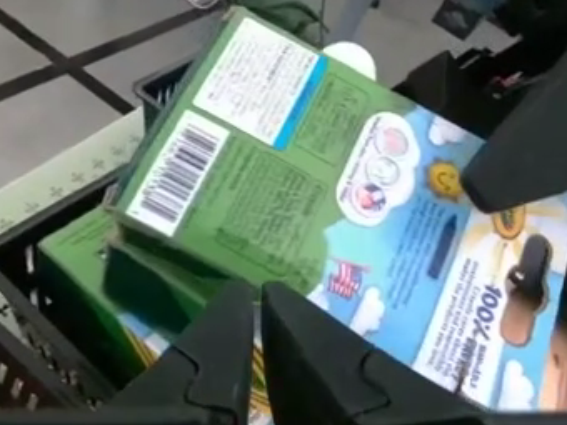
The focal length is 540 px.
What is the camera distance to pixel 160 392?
6.1 cm

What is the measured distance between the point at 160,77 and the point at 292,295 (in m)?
0.199

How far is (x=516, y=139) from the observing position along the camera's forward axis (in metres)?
0.133

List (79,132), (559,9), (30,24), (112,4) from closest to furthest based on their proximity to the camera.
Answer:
(559,9) < (79,132) < (30,24) < (112,4)

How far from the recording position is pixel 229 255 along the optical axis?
14.2cm

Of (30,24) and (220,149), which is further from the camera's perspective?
(30,24)

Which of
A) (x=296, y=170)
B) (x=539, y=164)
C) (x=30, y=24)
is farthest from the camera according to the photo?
(x=30, y=24)

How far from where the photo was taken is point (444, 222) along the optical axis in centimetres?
16.7

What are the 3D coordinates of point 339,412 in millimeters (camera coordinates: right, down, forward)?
(6, 22, 62)

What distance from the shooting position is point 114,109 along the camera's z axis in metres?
1.814

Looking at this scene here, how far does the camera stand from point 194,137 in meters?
0.152

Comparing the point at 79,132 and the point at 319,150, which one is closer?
the point at 319,150

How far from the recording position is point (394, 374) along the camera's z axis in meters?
0.069

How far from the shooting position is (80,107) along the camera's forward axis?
5.782ft

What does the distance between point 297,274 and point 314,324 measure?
0.205ft

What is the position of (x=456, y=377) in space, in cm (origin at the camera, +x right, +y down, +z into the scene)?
(4.4, 4.3, 14.7)

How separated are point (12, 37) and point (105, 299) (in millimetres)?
2081

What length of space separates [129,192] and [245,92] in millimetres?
48

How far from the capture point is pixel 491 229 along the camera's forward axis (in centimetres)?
17.1

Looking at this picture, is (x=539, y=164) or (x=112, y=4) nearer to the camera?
(x=539, y=164)

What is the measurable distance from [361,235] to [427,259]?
2.1cm

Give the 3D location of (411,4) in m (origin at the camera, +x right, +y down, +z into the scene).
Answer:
(0.741, -1.237, 3.330)
